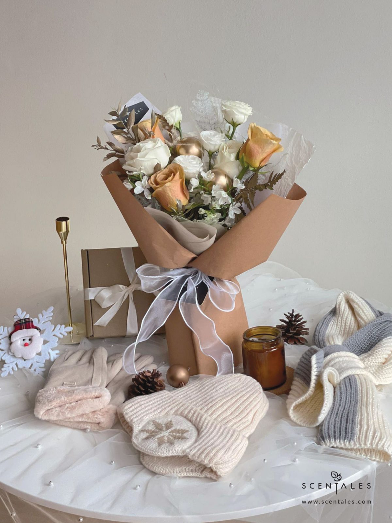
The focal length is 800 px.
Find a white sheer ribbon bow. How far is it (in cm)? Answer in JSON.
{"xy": [187, 308], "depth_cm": 122.2}
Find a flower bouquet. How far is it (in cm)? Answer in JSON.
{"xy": [201, 215], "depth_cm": 119.5}
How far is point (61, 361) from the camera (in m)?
1.247
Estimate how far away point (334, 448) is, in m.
1.059
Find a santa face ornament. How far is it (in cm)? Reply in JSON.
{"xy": [25, 339], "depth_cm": 123.8}
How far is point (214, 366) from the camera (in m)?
1.236
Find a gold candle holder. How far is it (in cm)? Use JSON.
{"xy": [63, 238], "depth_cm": 138.6}
